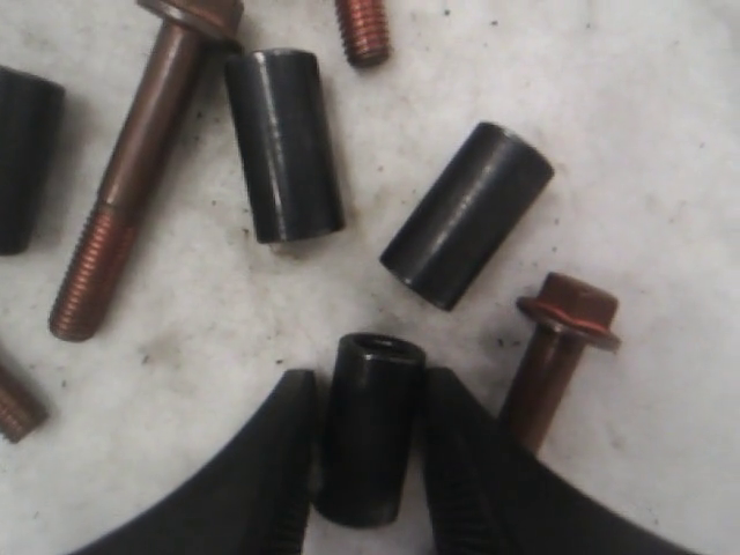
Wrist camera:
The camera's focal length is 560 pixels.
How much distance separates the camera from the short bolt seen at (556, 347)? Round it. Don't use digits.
four inches
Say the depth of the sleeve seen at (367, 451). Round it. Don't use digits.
four inches
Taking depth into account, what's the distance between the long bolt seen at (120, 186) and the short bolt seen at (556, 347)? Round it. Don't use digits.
three inches
